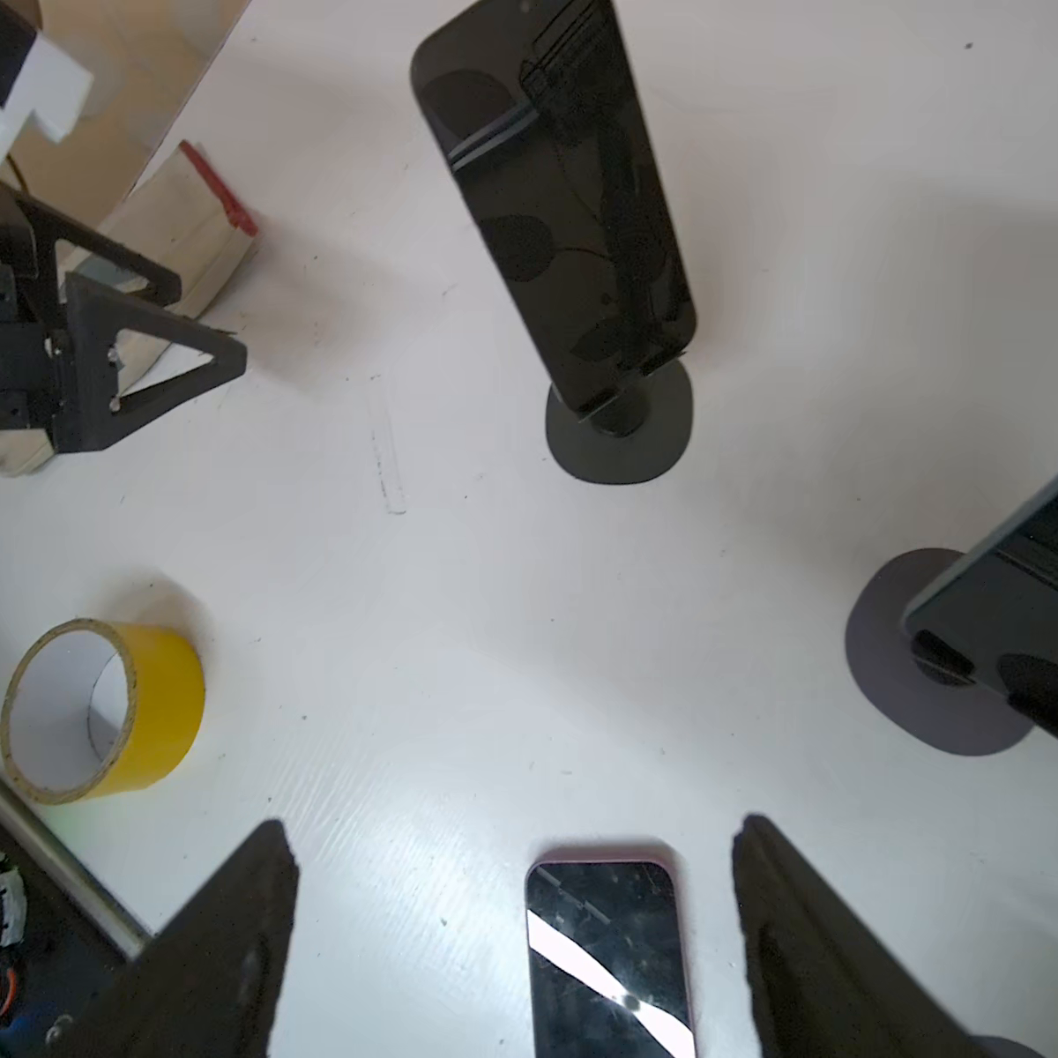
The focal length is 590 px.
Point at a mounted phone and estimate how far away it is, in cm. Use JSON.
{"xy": [562, 203], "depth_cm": 22.0}
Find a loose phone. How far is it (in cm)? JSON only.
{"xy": [609, 961], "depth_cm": 26.7}
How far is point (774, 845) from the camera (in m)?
0.09
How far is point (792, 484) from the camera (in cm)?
30.1
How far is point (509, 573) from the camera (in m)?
0.32
